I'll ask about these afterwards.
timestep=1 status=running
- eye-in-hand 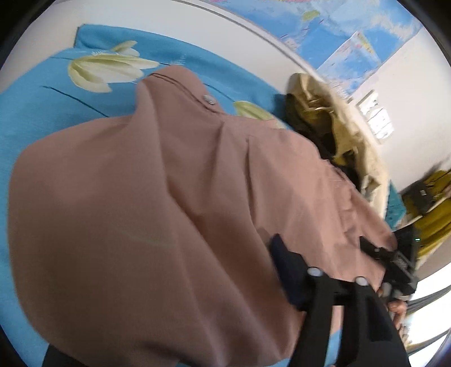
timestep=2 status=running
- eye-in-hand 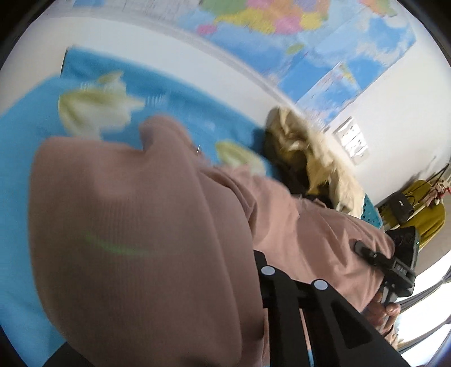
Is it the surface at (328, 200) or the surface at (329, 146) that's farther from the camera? surface at (329, 146)
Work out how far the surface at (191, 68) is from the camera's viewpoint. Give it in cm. 30.4
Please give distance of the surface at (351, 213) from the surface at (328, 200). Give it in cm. 7.8
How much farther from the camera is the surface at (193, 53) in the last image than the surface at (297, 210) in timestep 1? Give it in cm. 14.4
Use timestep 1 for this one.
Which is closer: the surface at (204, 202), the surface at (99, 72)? surface at (204, 202)
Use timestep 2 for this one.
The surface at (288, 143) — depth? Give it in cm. 38.0
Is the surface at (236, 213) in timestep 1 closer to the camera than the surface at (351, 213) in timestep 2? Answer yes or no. Yes.
